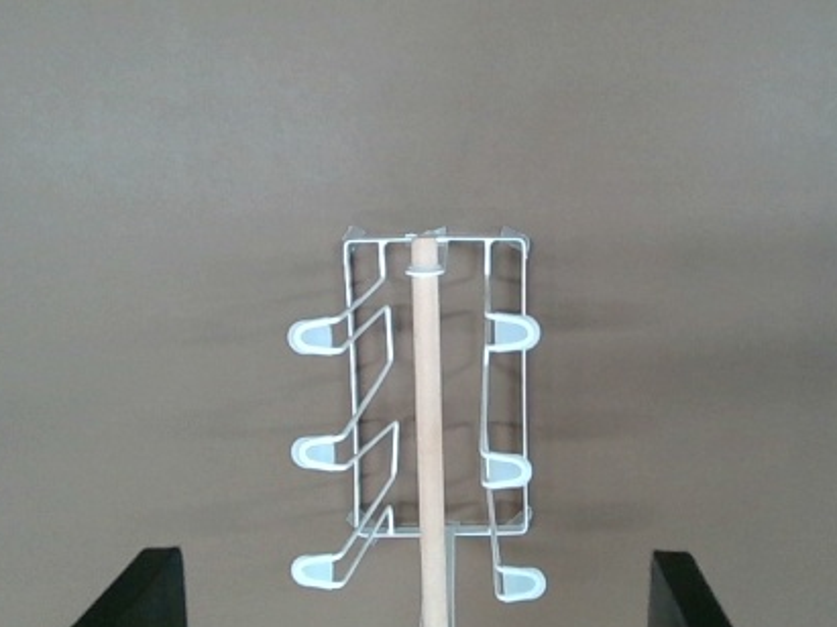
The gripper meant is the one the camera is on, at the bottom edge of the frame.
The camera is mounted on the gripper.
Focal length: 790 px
Only counting the approach direction, the cup holder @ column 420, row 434 is forward of the fingertip plane by 25.8 centimeters.
